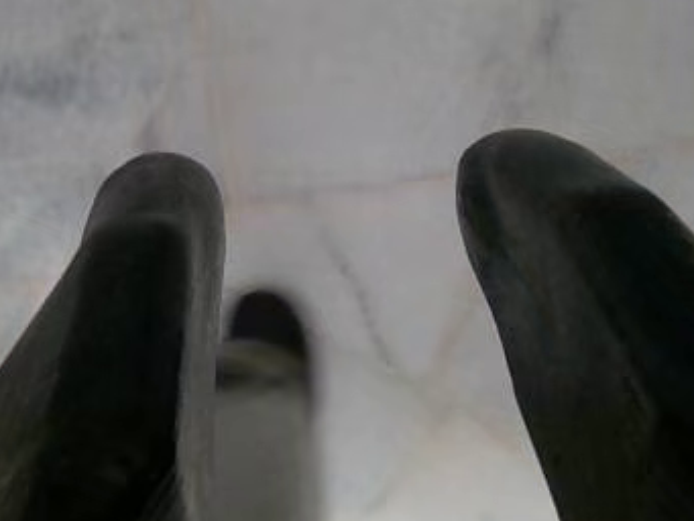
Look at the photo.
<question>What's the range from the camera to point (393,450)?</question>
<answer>25.9 inches</answer>
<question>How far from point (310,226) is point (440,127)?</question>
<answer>5.0 inches</answer>
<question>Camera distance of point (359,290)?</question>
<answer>25.4 inches</answer>
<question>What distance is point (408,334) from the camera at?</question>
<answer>25.6 inches</answer>
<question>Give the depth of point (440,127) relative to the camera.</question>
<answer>25.0 inches</answer>
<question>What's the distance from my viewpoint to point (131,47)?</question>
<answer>24.7 inches</answer>
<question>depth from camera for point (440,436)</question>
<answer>25.9 inches</answer>
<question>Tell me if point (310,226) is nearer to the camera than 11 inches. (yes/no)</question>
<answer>No</answer>
